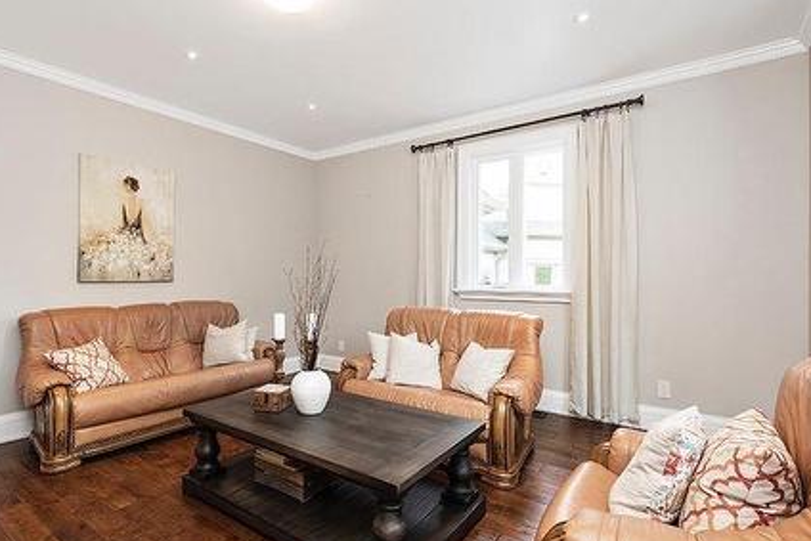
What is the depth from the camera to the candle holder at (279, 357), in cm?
359.3
